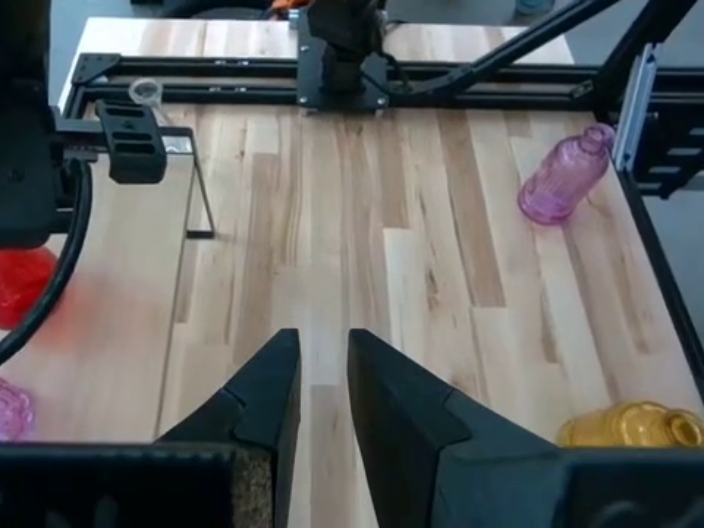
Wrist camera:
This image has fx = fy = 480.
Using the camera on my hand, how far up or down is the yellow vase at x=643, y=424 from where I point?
19.1 centimeters down
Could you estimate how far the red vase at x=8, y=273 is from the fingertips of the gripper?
29.5 centimeters
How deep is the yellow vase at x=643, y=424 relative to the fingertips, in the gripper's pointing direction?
21.6 centimeters
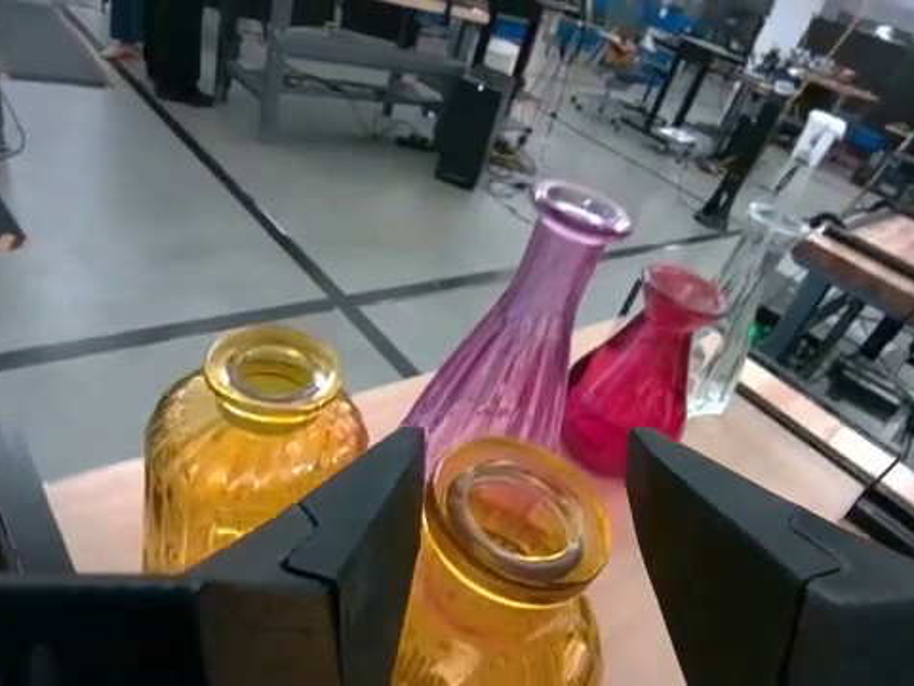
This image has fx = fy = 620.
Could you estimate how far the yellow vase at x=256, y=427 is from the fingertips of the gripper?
7.9 centimeters
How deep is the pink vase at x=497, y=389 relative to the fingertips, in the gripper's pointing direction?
10.6 centimeters
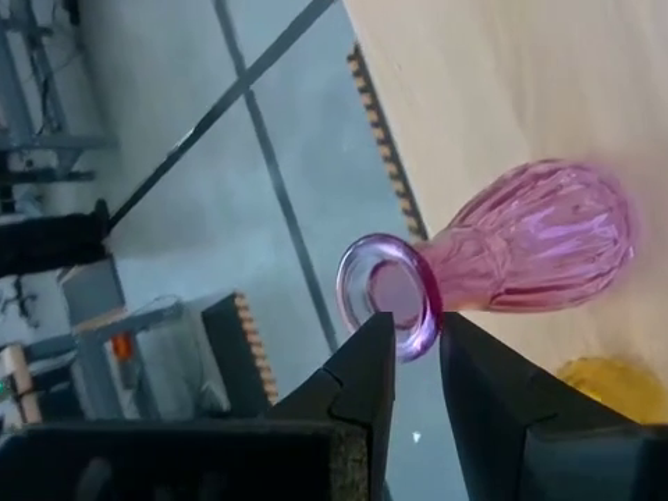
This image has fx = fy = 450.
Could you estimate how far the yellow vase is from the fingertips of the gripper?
15.0 centimeters
